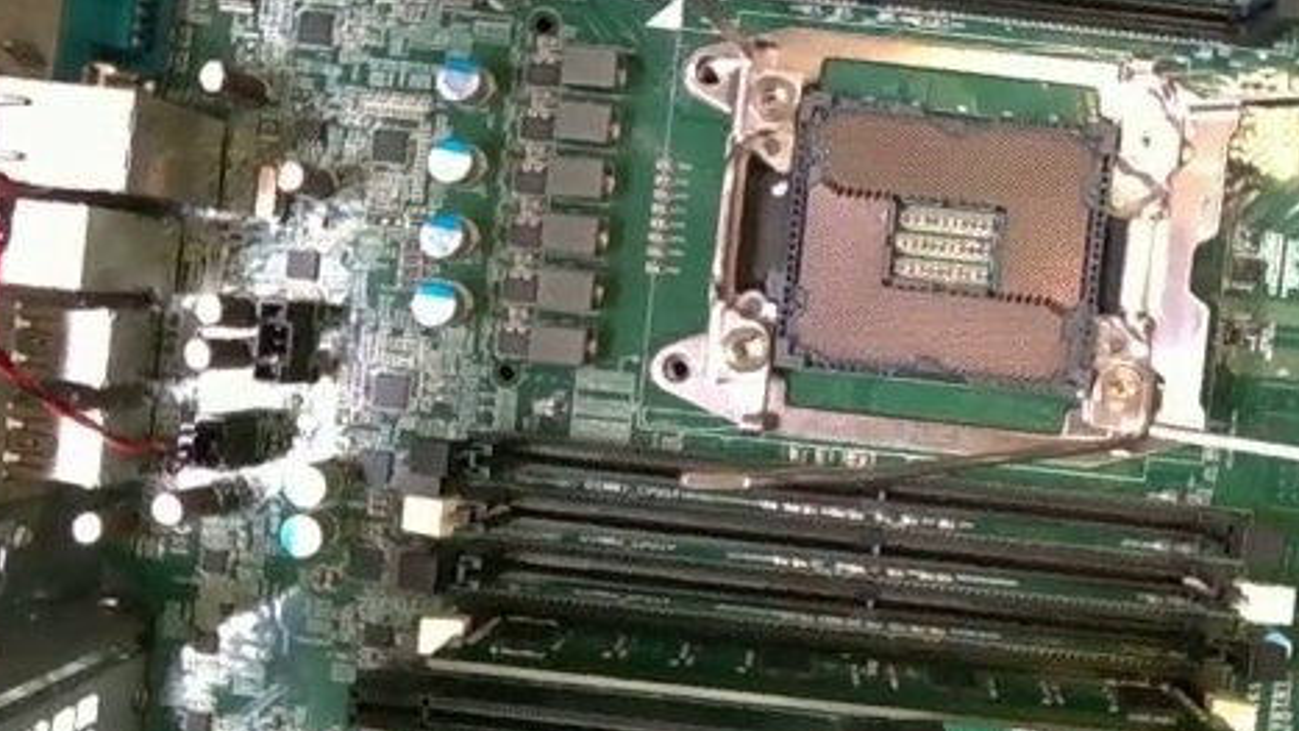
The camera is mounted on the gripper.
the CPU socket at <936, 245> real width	58 mm
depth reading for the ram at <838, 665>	195 mm
